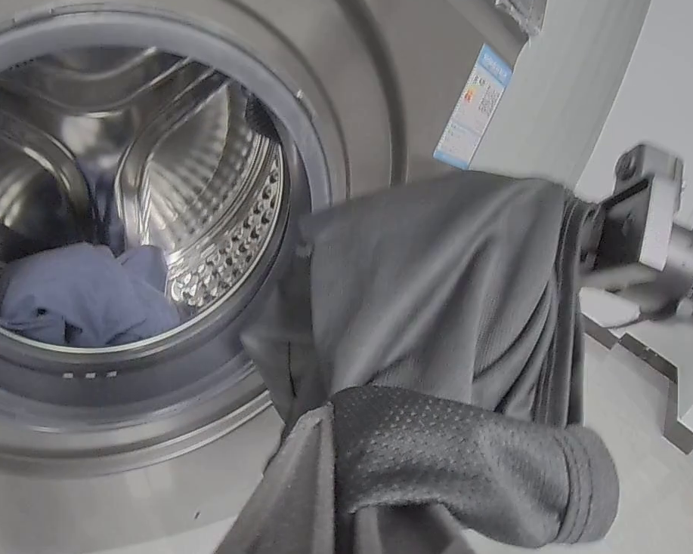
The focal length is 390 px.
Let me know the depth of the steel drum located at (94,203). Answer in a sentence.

The picture puts the steel drum located at (94,203) at a depth of 17.5 inches.

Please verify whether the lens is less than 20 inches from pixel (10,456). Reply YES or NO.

YES

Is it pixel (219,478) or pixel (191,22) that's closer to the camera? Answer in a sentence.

For pixel (219,478) versus pixel (191,22), closer to the camera is pixel (191,22).

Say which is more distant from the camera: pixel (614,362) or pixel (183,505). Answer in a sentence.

Depth comparison of pixel (614,362) and pixel (183,505): the farther is pixel (614,362).

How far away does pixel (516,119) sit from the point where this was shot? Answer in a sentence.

From the viewpoint of this photo, pixel (516,119) is 53.9 inches away.

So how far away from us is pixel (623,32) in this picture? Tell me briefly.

Pixel (623,32) is at a depth of 62.3 inches.

